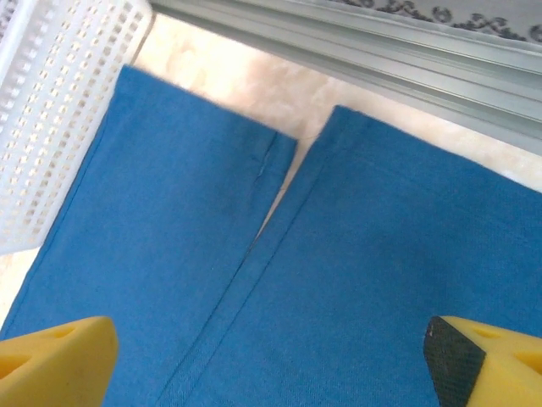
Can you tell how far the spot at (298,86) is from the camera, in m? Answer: Approx. 0.23 m
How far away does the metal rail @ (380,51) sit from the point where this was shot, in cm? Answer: Approx. 21 cm
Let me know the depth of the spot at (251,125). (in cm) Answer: Approx. 24 cm
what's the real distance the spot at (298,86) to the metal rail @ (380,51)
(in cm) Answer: Approx. 6 cm
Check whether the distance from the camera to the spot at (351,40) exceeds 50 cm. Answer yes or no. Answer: No
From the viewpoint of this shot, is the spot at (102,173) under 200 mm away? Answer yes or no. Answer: No
